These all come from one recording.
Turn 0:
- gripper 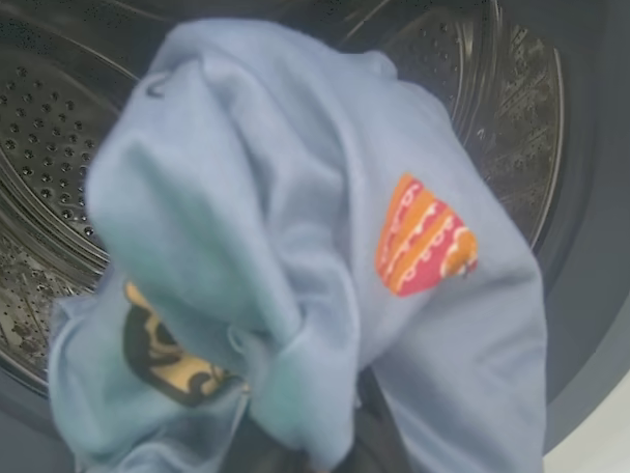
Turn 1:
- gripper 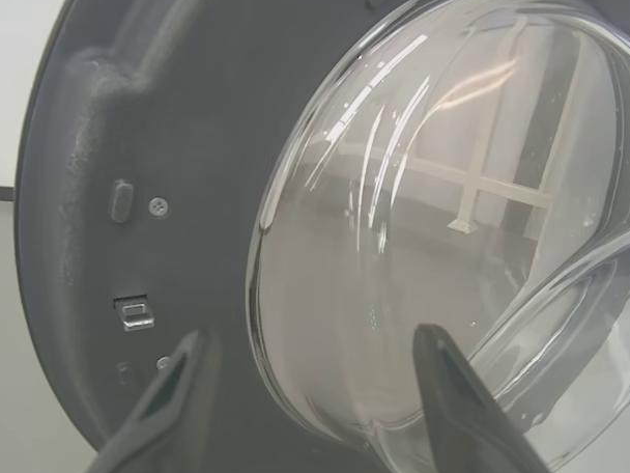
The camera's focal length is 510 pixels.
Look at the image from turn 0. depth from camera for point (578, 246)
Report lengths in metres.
Approximately 0.216 metres.
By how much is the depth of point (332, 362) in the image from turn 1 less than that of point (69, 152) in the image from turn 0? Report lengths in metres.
0.192 metres.
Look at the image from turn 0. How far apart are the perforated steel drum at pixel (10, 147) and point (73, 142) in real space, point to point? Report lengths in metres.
Approximately 0.046 metres.
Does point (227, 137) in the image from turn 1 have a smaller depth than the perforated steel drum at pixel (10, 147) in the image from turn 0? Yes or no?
Yes.
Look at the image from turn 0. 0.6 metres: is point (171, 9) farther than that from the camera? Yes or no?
No.
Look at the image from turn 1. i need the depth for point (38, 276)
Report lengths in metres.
Approximately 0.182 metres.
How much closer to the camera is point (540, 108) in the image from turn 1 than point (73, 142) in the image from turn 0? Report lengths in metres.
0.182 metres.
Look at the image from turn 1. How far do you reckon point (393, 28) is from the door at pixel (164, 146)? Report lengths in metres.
Approximately 0.103 metres.
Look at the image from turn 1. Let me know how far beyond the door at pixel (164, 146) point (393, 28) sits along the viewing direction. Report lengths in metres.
Approximately 0.027 metres.
